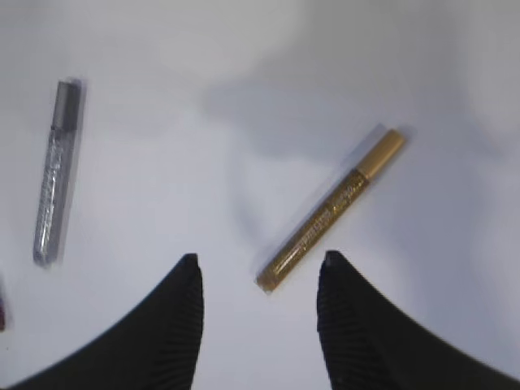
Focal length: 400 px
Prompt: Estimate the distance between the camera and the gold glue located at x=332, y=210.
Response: The z-distance from the camera to the gold glue located at x=332, y=210 is 24.8 centimetres.

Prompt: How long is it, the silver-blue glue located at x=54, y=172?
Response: The physical length of the silver-blue glue located at x=54, y=172 comes to roughly 13.1 centimetres.

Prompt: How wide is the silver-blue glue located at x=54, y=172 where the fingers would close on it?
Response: Edge to edge, the silver-blue glue located at x=54, y=172 spans 1.6 centimetres.

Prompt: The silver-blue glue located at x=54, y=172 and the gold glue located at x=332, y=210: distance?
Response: Measured point to point, the silver-blue glue located at x=54, y=172 and the gold glue located at x=332, y=210 are 19.2 centimetres apart.

